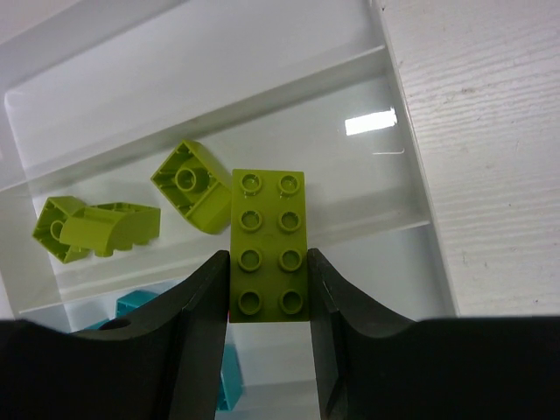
The distance between the lens and the lime green brick is 14 centimeters.
Edge to edge, the lime green brick spans 3 centimeters.
The span of the lime green brick along its longest direction is 6 centimeters.
